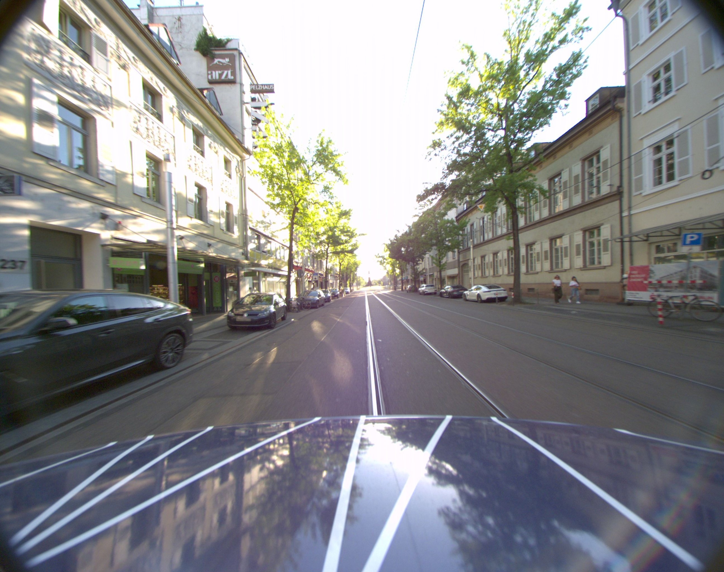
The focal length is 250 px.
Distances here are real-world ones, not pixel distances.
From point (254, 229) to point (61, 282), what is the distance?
12830 mm

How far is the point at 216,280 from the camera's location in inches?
634

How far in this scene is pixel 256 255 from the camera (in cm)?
2099

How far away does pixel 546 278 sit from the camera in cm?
1977

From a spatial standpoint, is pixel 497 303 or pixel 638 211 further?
pixel 497 303

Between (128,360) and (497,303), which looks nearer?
(128,360)

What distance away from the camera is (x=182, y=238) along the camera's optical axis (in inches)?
488

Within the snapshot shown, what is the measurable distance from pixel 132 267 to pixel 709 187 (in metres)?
22.2

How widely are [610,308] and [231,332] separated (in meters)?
18.4

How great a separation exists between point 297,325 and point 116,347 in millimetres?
7758

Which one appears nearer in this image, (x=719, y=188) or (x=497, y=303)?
(x=719, y=188)

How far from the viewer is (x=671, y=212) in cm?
1156

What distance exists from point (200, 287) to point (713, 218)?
23.7 m

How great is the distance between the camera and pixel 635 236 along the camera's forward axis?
11.8 meters

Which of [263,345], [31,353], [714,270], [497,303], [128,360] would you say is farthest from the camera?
[497,303]

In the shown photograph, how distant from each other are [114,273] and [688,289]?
887 inches

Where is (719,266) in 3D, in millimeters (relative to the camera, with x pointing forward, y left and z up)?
(9735, -13622, 844)

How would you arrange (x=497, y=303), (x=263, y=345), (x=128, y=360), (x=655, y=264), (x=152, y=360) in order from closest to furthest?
(x=128, y=360) → (x=152, y=360) → (x=263, y=345) → (x=655, y=264) → (x=497, y=303)

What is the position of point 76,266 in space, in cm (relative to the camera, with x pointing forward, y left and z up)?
(838, 944, 75)

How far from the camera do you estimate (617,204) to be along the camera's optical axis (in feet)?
46.0

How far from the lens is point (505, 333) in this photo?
840 centimetres

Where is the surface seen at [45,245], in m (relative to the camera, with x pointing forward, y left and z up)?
(7.72, 9.66, 1.33)

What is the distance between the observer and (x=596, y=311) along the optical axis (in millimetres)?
12645
